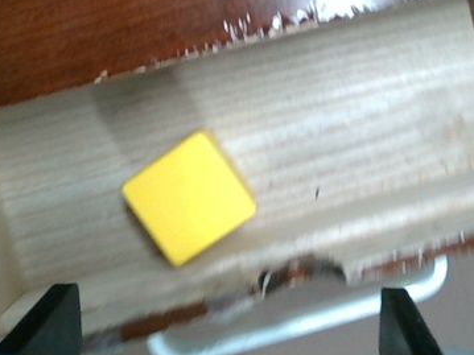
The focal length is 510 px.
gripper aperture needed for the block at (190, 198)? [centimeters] 5.1 cm
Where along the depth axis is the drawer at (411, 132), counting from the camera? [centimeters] 30.3 cm
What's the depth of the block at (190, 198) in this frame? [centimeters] 24.7 cm
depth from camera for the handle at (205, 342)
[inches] 10.6 in
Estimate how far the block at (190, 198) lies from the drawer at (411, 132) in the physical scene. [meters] 0.138 m
